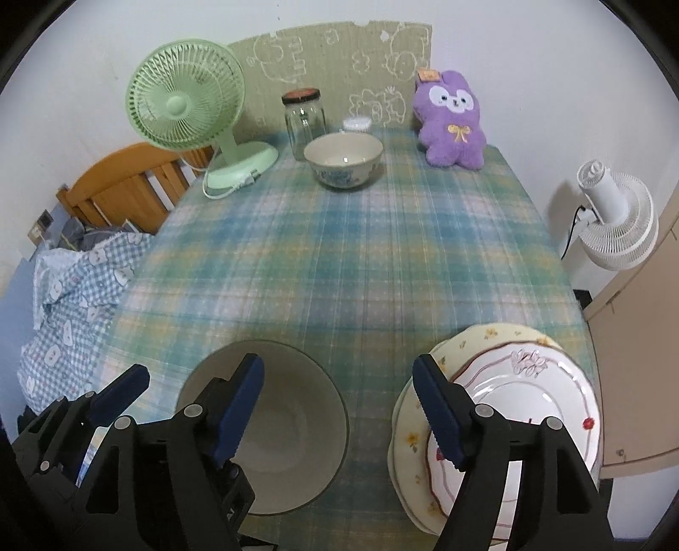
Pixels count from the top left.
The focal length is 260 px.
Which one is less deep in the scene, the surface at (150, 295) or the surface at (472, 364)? the surface at (472, 364)
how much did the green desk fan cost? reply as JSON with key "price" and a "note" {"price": null, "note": "can't tell from a photo"}
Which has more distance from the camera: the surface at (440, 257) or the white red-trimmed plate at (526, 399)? the surface at (440, 257)
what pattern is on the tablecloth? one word Plaid
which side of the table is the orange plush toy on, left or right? Right, but the plush is purple.
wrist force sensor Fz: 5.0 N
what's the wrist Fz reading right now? 5.0 N
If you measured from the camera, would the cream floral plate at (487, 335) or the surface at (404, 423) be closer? the surface at (404, 423)
